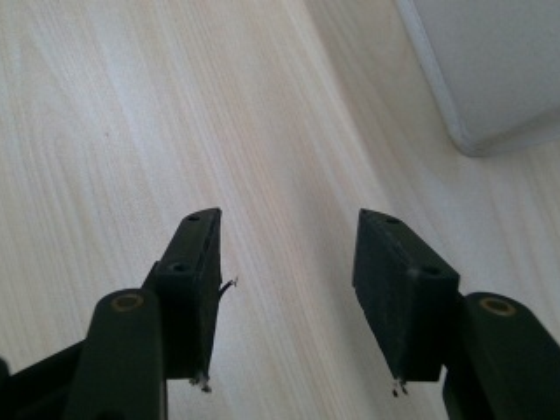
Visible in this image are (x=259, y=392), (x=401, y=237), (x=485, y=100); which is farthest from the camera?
(x=259, y=392)

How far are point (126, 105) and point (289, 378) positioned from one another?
152 mm

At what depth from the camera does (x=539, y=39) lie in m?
0.111

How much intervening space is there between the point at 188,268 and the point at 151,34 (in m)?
0.154

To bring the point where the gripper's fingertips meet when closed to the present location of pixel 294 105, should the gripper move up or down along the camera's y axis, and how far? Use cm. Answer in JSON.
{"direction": "up", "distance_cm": 5.6}

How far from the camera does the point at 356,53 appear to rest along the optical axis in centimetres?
18.1

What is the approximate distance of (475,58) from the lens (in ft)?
0.469

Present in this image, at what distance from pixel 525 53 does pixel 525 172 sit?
7.7 cm

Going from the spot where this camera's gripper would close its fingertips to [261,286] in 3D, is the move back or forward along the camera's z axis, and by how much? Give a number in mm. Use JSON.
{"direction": "forward", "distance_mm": 66}

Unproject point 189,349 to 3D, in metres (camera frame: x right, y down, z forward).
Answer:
(-0.018, 0.028, 0.074)

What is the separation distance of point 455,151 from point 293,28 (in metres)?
0.095

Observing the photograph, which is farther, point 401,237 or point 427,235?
point 427,235

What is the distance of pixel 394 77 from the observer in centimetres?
18.1

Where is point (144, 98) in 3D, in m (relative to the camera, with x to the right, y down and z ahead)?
(-0.067, -0.055, 0.182)

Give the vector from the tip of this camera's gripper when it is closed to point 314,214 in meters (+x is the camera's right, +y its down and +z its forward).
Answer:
(0.015, -0.004, 0.066)

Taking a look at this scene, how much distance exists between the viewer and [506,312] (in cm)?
6.8

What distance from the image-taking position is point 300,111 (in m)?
0.181

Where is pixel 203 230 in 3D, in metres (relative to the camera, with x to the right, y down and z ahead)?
(-0.018, 0.005, 0.091)

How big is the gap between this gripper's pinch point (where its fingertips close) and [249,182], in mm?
72

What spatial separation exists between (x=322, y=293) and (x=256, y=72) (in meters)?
0.109

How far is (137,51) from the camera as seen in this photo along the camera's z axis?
0.601ft

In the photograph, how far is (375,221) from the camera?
9.6 cm

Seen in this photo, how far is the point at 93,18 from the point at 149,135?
68 millimetres

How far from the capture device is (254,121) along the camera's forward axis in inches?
7.13

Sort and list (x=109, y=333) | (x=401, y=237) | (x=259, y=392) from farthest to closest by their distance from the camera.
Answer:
1. (x=259, y=392)
2. (x=401, y=237)
3. (x=109, y=333)

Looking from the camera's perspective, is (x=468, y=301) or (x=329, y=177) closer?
(x=468, y=301)
